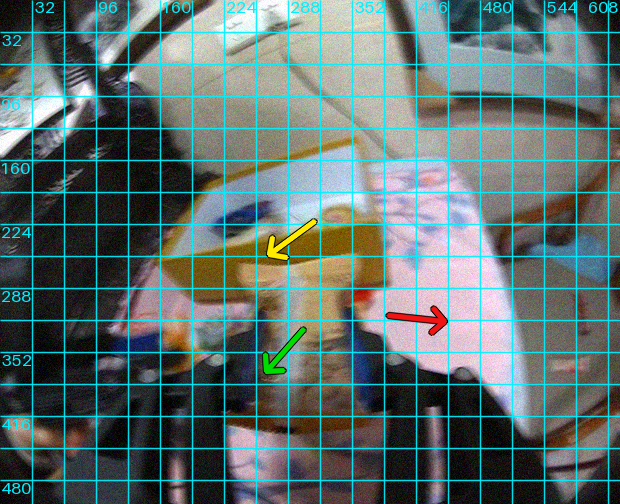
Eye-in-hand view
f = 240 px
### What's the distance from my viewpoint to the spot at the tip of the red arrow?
23.6 centimetres

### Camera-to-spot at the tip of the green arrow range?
8.8 centimetres

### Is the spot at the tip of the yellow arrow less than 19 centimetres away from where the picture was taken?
nope

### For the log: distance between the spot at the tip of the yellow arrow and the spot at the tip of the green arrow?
18.4 centimetres

